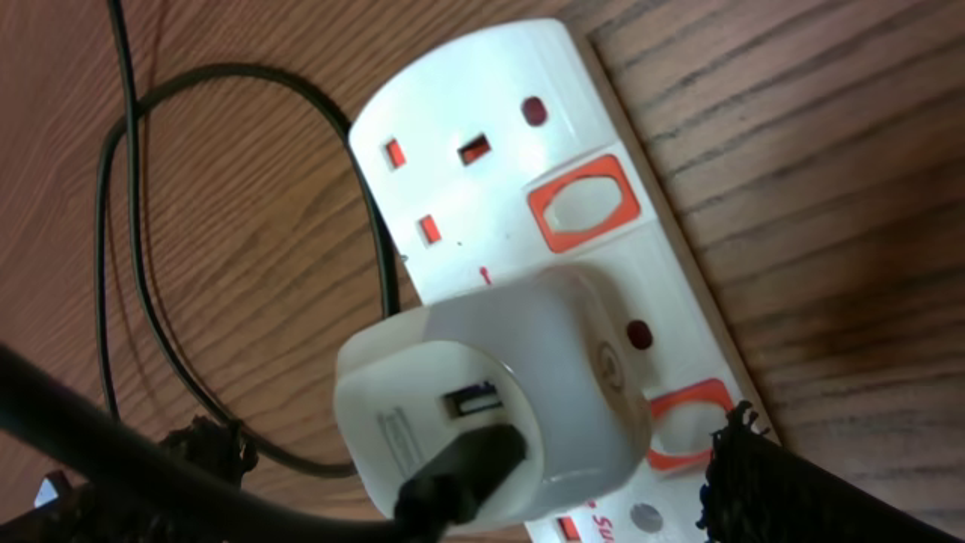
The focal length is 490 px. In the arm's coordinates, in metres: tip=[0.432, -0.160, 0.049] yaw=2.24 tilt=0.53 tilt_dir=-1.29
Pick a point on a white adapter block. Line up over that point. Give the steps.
White adapter block: at (513, 376)
Going straight down, the gripper lands at: (477, 448)
Error right in the image ≈ 0.008 m
Error up in the image ≈ 0.018 m
Image right, in the arm's axes = (cos(yaw), sin(yaw)) = (cos(2.24), sin(2.24)) = (-0.620, 0.784)
Image up, in the arm's axes = (-sin(yaw), cos(yaw)) = (-0.784, -0.620)
Move = error right × image right + error up × image up = 0.008 × (-0.620, 0.784) + 0.018 × (-0.784, -0.620) = (-0.019, -0.005) m
Target = tip + move = (0.432, -0.160) + (-0.019, -0.005) = (0.413, -0.165) m
Length of the move = √((-0.019)² + (-0.005)²) = 0.01965 m
Lined up to begin with (within 0.02 m)? 0.01965 < 0.02, so yes
